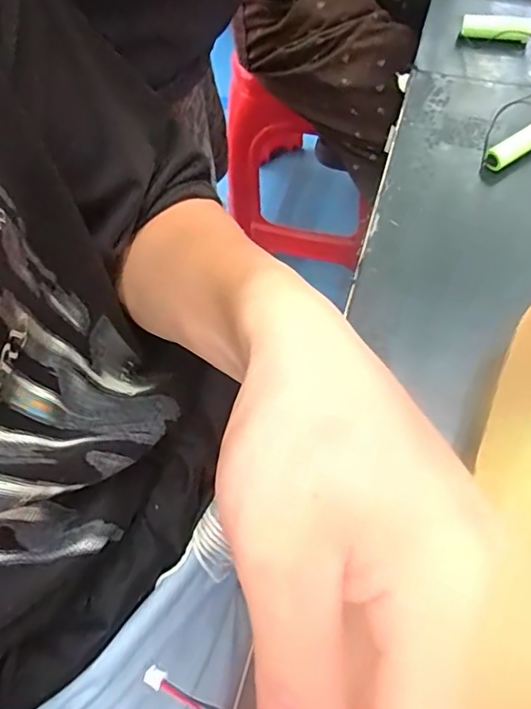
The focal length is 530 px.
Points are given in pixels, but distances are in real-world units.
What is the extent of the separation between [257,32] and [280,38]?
3.9 cm

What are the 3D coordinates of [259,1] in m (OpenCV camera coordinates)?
(-0.007, -0.456, 0.654)

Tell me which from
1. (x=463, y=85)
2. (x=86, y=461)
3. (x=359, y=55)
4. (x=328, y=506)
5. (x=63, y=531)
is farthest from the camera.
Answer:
(x=359, y=55)

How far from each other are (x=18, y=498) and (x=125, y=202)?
0.141 metres

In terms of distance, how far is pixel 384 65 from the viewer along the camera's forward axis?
65.5 centimetres

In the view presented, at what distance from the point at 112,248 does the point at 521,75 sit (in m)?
0.315

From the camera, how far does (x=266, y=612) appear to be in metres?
0.126

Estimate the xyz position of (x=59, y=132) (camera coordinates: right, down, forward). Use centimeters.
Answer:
(-8.5, -9.2, 21.5)

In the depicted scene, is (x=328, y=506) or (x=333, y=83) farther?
(x=333, y=83)

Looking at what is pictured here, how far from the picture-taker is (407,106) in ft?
1.182

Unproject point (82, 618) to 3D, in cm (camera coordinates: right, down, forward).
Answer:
(-11.6, 16.7, 35.4)

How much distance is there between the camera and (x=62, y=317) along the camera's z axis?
27.3cm

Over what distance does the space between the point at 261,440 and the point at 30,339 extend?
0.518ft

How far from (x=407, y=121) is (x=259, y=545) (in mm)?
324

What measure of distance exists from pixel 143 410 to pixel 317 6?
1.912ft

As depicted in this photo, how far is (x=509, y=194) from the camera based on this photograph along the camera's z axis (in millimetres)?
326

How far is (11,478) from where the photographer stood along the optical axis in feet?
0.728

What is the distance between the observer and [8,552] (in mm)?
267

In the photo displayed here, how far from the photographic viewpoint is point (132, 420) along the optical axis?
12.14 inches

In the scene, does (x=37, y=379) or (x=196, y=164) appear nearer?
(x=37, y=379)

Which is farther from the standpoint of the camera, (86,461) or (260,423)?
(86,461)

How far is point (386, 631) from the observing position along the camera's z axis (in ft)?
0.409

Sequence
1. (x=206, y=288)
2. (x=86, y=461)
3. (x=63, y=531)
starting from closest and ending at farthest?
(x=206, y=288) → (x=86, y=461) → (x=63, y=531)
